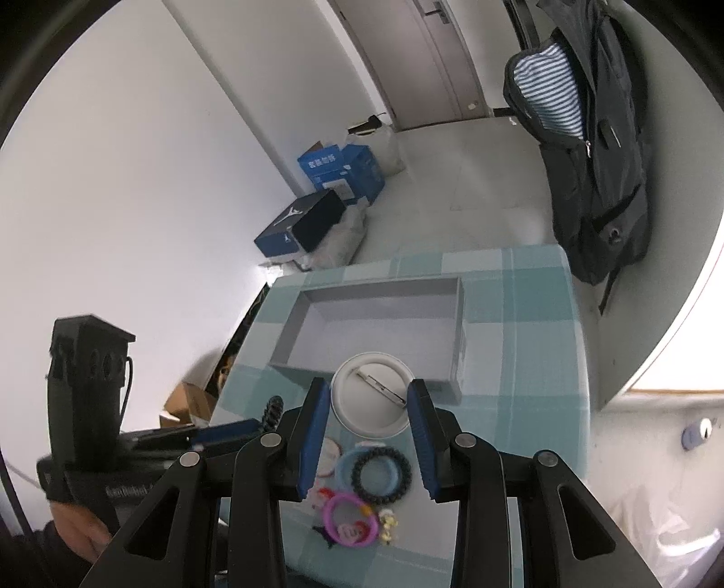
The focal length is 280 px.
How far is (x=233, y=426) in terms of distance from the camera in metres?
0.182

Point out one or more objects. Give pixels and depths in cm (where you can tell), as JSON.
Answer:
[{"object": "dark backpack", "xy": [588, 149]}, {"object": "pink ring", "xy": [351, 520]}, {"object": "empty grey box", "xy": [376, 317], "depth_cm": 31.9}, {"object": "blue ring", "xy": [346, 471]}, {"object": "table", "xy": [521, 326], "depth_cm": 24.3}, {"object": "black bead bracelet", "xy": [383, 471]}]

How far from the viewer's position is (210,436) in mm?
169

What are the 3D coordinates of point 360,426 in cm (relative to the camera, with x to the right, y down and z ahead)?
(-0.4, 5.1, 12.0)

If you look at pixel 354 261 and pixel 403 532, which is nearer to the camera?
pixel 403 532

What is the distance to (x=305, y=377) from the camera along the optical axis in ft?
0.877

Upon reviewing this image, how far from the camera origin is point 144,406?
0.725 m

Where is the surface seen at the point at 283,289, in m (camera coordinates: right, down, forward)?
(-0.144, -0.040, 0.447)

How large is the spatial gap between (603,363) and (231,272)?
1.296 meters

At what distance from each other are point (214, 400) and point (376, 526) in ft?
2.924

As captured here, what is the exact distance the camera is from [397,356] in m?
0.281

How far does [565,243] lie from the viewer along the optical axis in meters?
0.360

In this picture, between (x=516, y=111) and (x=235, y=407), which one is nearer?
(x=516, y=111)

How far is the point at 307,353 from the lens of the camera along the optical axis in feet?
1.048

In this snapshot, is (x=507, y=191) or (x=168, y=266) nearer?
(x=168, y=266)

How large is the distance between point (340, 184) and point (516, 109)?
1.213 meters

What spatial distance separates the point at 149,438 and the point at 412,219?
3.949 feet

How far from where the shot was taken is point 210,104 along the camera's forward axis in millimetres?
792
